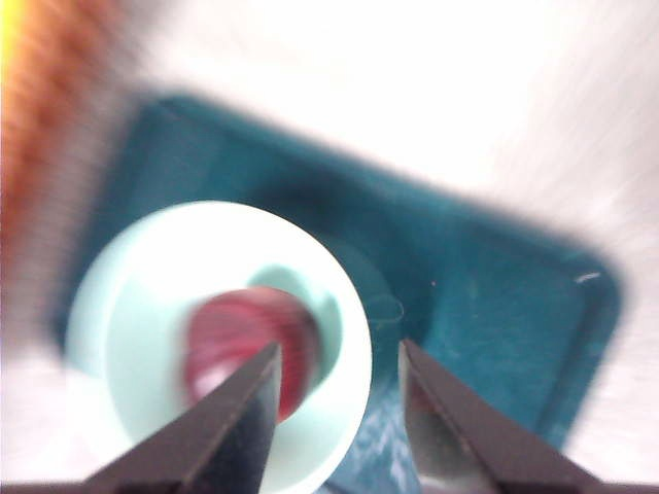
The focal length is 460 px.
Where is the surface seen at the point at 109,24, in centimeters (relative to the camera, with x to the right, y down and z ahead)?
(-12.7, -12.4, 26.0)

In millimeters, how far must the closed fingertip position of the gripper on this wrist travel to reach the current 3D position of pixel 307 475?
83

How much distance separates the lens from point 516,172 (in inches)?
8.87

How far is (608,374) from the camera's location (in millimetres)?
212

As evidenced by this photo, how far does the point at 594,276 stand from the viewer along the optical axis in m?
0.210

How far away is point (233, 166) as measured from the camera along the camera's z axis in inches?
9.92

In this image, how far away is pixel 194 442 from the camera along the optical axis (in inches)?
3.01

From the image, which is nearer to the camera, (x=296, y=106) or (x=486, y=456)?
(x=486, y=456)

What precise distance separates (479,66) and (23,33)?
0.724 ft

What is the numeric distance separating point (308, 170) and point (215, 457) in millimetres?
183

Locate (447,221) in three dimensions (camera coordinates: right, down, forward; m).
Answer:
(0.054, -0.012, 0.227)

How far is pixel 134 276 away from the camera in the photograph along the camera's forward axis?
0.674ft

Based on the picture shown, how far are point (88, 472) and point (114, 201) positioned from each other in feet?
0.499

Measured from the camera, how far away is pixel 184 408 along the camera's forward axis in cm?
22.4

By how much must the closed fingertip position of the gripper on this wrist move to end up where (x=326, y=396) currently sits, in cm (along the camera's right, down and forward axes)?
(-0.6, 3.7, 8.1)

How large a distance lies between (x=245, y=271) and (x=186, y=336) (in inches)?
1.60

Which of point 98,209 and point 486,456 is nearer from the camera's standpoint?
point 486,456

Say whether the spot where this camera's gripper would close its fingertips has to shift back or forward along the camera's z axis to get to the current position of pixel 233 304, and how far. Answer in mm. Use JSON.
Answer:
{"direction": "forward", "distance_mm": 83}

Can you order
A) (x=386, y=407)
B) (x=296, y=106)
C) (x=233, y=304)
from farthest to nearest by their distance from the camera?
(x=296, y=106), (x=386, y=407), (x=233, y=304)

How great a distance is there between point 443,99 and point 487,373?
0.136 metres

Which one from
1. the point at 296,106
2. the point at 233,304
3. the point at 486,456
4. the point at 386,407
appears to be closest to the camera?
the point at 486,456

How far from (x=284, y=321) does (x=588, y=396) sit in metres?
0.142

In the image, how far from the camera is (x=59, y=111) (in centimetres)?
24.9

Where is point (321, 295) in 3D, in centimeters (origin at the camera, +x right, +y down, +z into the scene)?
(-0.8, 2.4, 21.9)

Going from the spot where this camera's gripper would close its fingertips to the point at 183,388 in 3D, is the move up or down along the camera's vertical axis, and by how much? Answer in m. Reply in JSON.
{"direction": "down", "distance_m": 0.035}

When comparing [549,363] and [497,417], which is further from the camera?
[549,363]

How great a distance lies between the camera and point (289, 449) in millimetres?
196
